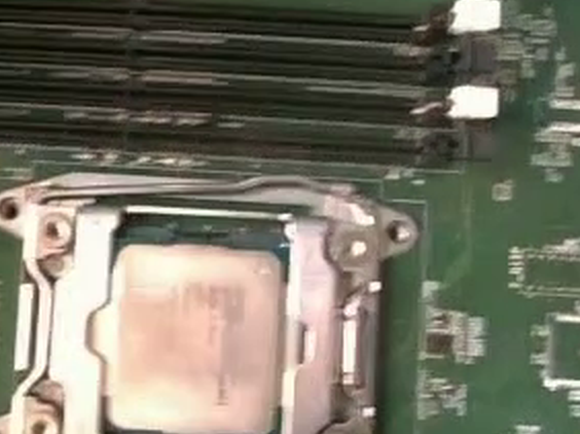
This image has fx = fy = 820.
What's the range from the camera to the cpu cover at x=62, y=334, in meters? approximately 0.19 meters
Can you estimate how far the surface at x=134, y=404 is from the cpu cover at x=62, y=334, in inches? approximately 1 inch
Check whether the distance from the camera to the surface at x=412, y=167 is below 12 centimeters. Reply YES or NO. NO
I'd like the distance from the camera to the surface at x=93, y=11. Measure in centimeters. approximately 20 centimeters
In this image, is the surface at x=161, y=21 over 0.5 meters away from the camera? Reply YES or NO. NO
